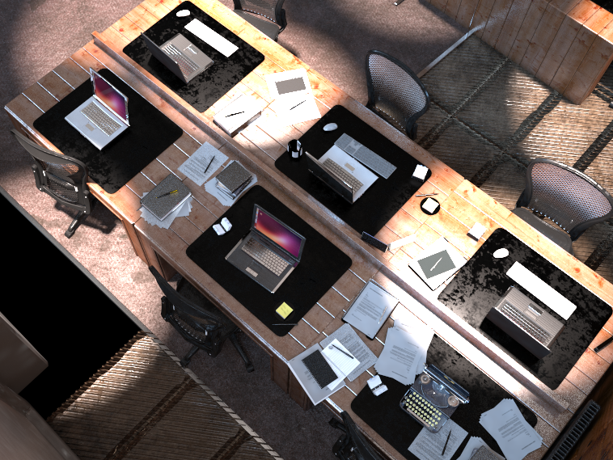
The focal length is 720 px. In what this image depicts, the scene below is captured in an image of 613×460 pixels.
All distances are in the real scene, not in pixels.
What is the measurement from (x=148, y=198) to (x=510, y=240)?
2341 millimetres

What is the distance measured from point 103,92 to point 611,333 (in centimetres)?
360

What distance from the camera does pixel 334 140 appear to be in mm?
4923

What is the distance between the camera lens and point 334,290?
4446mm

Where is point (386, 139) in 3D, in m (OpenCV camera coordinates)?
(0.55, -0.62, 4.94)

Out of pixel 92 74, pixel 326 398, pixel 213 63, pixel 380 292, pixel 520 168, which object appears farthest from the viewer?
pixel 520 168

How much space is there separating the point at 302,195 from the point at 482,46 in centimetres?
265

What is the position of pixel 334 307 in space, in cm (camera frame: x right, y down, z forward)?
(17, 47, 440)

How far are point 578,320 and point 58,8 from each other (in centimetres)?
500

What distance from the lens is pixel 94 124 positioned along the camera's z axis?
4.87m

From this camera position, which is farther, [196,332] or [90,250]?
[90,250]

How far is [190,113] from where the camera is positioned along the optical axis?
491 centimetres

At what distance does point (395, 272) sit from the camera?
4.42 metres

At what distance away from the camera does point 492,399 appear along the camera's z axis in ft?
13.7

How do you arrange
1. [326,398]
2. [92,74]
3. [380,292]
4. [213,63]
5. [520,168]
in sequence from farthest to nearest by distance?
[520,168], [213,63], [92,74], [380,292], [326,398]

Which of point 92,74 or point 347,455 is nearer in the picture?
point 347,455

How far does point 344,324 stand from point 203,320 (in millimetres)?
849

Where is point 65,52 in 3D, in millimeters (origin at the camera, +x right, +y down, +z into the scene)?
(-2096, -1546, 6109)

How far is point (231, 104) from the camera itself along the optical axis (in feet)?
16.3

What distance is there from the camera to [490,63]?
20.4 feet

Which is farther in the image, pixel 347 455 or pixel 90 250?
pixel 90 250

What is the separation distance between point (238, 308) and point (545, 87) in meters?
3.42

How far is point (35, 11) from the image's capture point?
20.7ft
